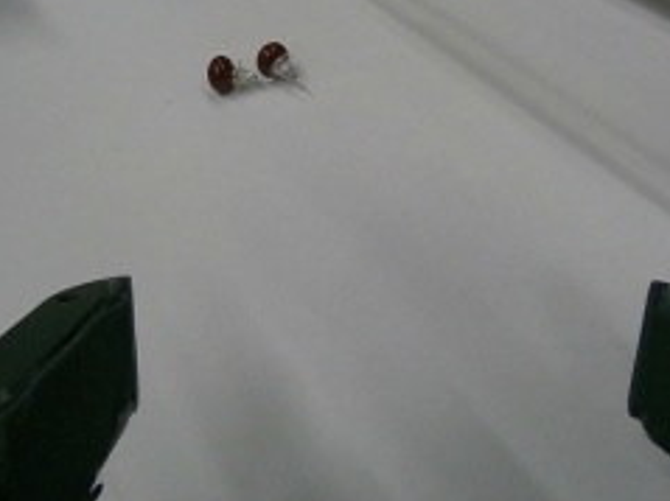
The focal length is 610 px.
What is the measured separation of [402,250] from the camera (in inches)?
6.31

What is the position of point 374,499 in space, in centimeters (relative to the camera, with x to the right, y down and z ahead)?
(0.8, 5.2, 12.5)

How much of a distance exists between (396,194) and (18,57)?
0.158m

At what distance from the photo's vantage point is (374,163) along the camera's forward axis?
0.179 m

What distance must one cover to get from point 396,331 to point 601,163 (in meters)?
0.078

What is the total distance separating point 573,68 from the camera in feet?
0.639

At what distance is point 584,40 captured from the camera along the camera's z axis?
20.2 cm

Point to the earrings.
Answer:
[222, 74]

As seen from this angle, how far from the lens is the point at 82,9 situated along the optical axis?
0.789 ft

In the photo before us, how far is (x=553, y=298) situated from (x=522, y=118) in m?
0.062

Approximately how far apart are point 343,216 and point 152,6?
13.2 centimetres

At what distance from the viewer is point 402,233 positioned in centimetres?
16.3

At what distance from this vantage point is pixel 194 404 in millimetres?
141

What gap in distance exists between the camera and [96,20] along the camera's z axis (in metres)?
0.235

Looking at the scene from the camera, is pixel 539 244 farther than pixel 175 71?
No

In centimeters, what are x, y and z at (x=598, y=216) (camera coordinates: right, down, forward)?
(6.9, -0.9, 16.1)

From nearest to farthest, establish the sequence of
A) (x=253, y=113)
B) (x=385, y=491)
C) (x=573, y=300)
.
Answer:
(x=385, y=491)
(x=573, y=300)
(x=253, y=113)

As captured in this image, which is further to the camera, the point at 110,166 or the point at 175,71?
the point at 175,71
